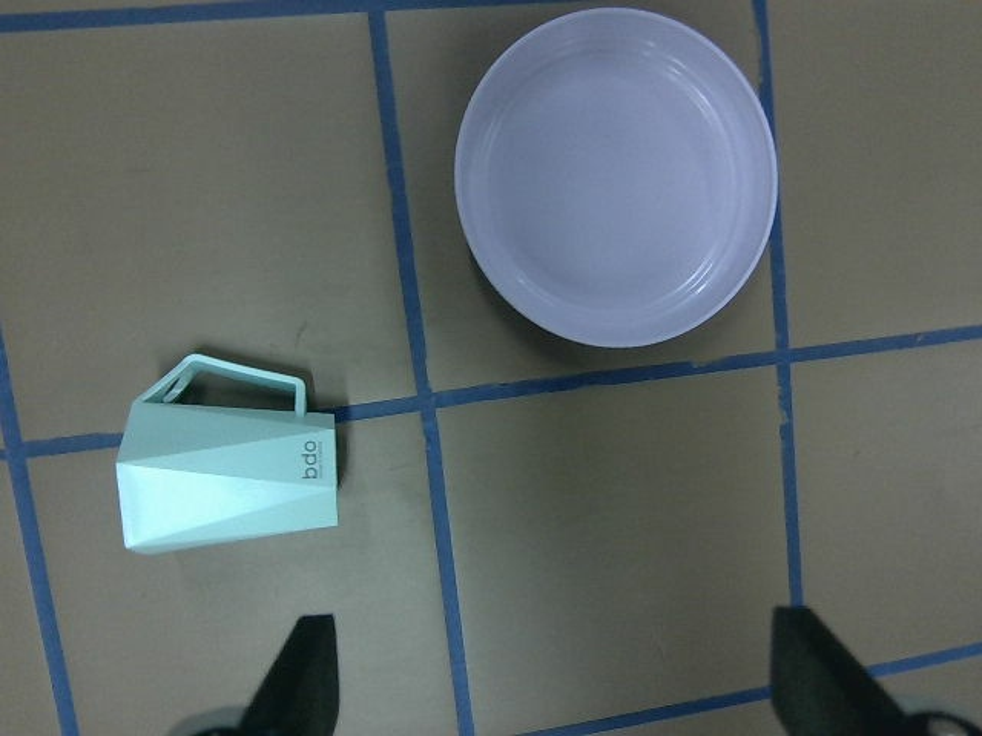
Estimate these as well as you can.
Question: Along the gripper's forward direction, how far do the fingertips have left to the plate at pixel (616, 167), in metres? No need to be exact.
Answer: about 0.30 m

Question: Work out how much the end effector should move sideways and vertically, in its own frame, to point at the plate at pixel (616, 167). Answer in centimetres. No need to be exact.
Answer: 6 cm to the right and 15 cm up

